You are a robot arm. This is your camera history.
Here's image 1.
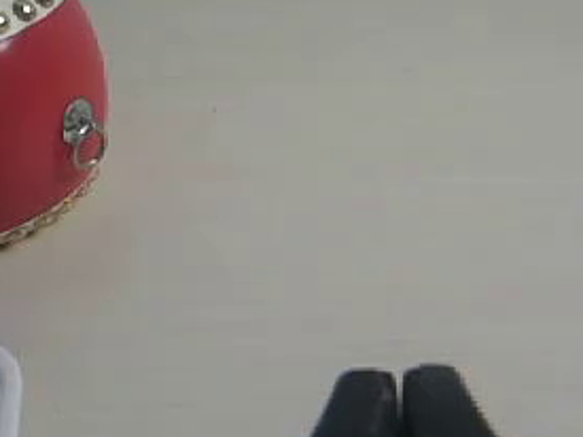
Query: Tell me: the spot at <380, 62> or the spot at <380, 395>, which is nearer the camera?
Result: The spot at <380, 395>
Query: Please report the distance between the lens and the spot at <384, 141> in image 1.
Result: Approximately 0.507 meters
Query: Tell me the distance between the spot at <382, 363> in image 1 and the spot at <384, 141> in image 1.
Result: Approximately 0.152 meters
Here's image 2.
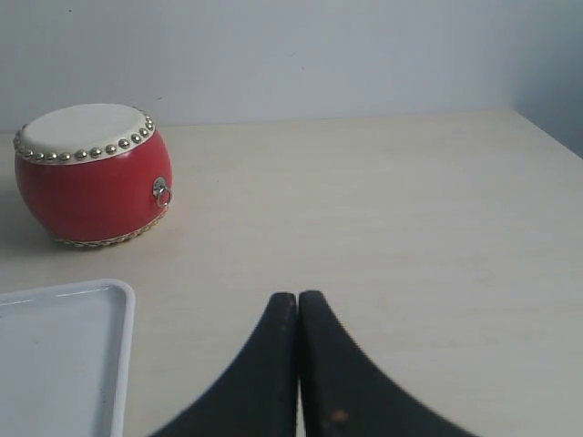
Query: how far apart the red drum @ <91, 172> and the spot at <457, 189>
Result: Approximately 0.384 meters
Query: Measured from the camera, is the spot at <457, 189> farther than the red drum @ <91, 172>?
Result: Yes
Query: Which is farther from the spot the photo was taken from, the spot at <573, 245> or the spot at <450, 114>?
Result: The spot at <450, 114>
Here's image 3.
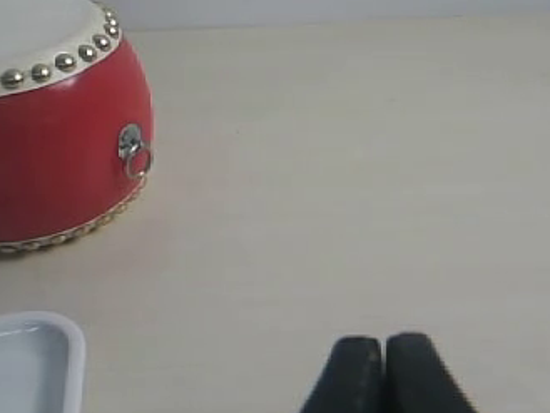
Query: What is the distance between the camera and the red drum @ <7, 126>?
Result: Approximately 0.402 meters
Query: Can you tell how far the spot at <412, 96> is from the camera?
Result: Approximately 0.566 meters
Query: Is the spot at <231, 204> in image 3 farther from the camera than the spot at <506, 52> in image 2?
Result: No
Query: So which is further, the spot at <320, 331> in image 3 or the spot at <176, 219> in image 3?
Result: The spot at <176, 219> in image 3
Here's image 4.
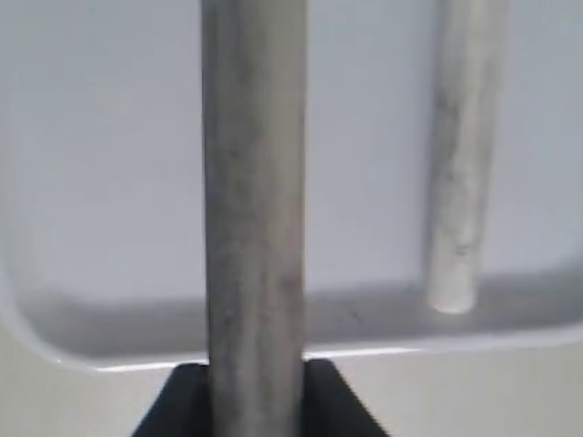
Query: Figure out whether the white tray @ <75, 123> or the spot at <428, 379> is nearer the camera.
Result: The white tray @ <75, 123>
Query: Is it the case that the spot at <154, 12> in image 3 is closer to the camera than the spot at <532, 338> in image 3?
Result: No
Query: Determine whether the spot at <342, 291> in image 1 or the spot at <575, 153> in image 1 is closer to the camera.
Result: The spot at <342, 291> in image 1
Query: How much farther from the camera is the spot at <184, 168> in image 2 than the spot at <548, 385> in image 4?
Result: 0.332 meters
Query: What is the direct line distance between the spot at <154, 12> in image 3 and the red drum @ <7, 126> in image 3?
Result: Approximately 0.311 meters
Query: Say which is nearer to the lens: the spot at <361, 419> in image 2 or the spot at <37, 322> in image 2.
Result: The spot at <361, 419> in image 2
